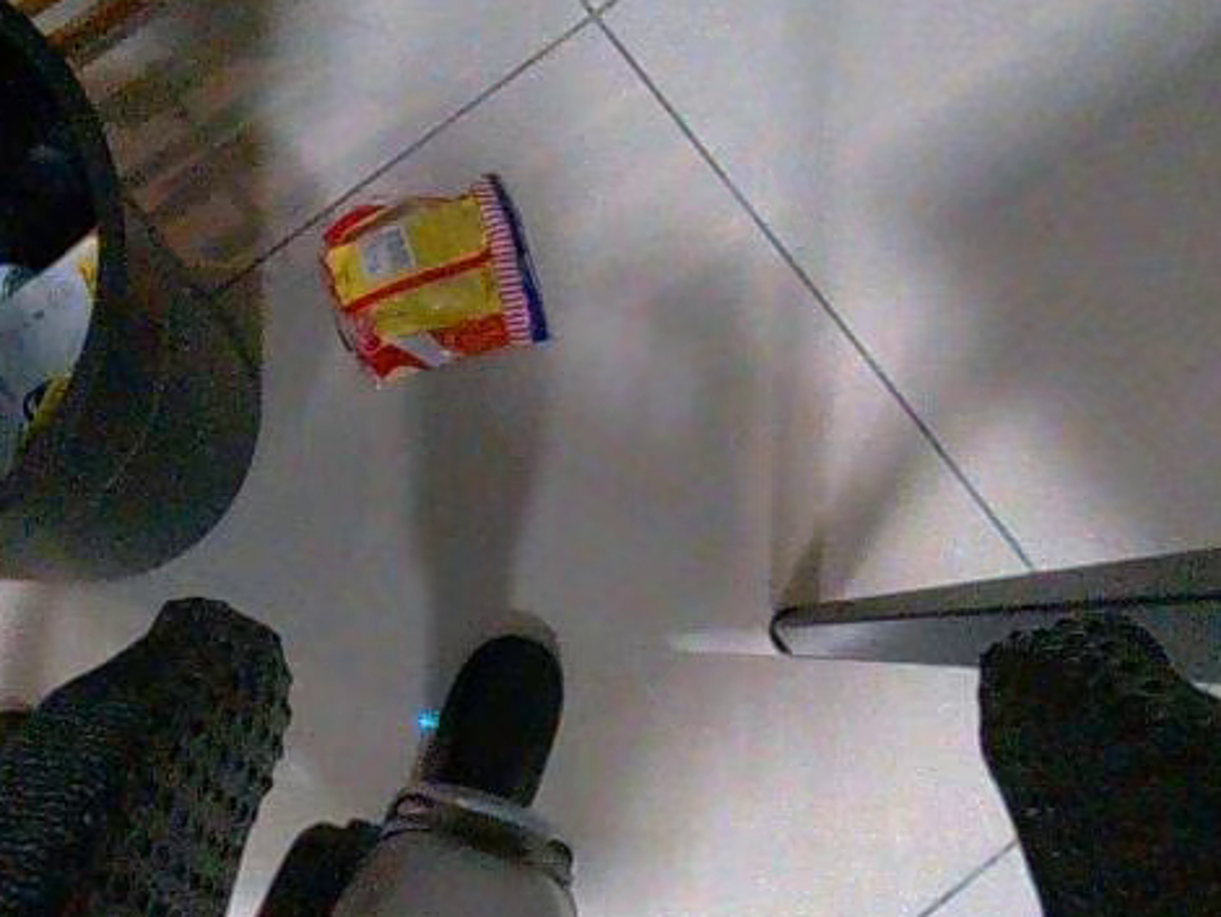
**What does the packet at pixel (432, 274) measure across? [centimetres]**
approx. 11.3 centimetres

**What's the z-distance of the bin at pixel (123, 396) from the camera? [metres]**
approx. 0.413 metres

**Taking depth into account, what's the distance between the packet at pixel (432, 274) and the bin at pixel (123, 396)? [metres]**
approx. 0.222 metres

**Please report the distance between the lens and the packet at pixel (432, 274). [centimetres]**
approx. 58.7 centimetres

